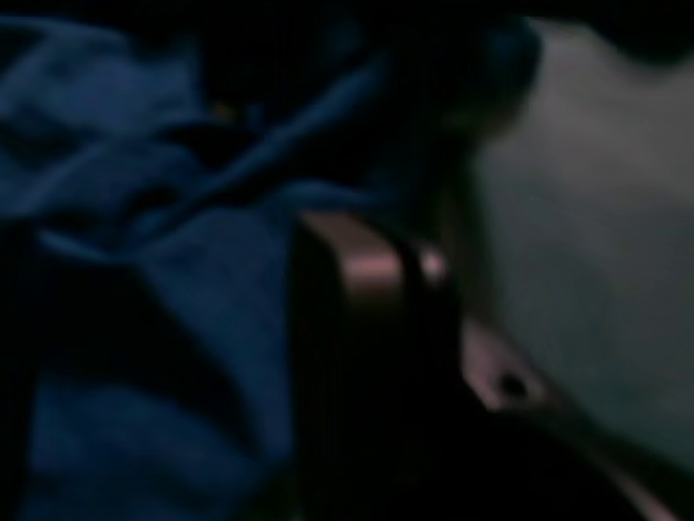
For this image, determine the depth of the point at column 672, row 433. Use a full sentence.
By my estimate, the point at column 672, row 433 is 28.1 cm from the camera.
Along the viewing direction, how far away is the point at column 48, row 520? Use a full sentence.
Seen from the camera, the point at column 48, row 520 lies at a depth of 19.5 cm.
Estimate how far from the lens the point at column 514, row 299 is. Use a full sentence.
Seen from the camera, the point at column 514, row 299 lies at a depth of 29.7 cm.
What distance separates the point at column 558, row 346 from the camera? Use a full sentence.
In this image, the depth of the point at column 558, row 346 is roughly 29.0 cm.
So how far away from us is the point at column 30, row 172 in this picture? Use a full sentence.
The distance between the camera and the point at column 30, row 172 comes out to 26.6 cm.
